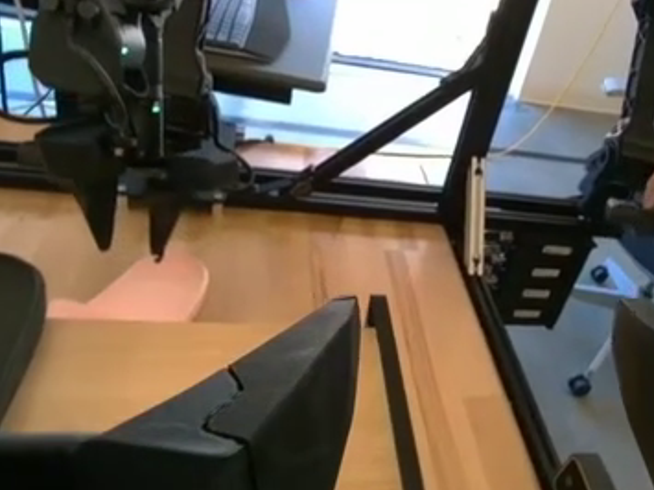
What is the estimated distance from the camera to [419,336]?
2.156 ft

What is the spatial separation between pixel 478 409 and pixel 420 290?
185mm

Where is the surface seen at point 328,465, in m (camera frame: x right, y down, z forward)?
(0.001, 0.032, 0.090)

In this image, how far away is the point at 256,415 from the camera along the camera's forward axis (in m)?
0.068

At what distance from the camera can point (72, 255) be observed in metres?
0.691

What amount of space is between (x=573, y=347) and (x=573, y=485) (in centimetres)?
163.6

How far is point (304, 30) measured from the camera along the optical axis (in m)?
1.209

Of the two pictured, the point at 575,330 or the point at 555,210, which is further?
the point at 575,330

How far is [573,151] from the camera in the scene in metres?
3.238

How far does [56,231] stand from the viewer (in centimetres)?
72.0

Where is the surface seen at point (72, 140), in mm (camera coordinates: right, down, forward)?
(-193, -82, 499)

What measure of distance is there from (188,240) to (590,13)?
3.244m

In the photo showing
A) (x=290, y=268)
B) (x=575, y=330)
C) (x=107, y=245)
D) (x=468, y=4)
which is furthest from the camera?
(x=468, y=4)

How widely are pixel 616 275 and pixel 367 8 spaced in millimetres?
2089

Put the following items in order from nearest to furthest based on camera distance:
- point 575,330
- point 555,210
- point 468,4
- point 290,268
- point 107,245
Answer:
point 107,245 → point 290,268 → point 555,210 → point 575,330 → point 468,4

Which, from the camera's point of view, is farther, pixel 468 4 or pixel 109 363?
pixel 468 4

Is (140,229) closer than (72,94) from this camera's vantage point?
No

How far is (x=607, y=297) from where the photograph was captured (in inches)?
79.35

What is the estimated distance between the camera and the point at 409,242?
80.5 centimetres

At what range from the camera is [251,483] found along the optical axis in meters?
0.064

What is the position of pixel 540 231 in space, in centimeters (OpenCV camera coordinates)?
(32.4, -2.1, 86.6)

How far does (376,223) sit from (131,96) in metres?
0.406

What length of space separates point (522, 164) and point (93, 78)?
2.907 m
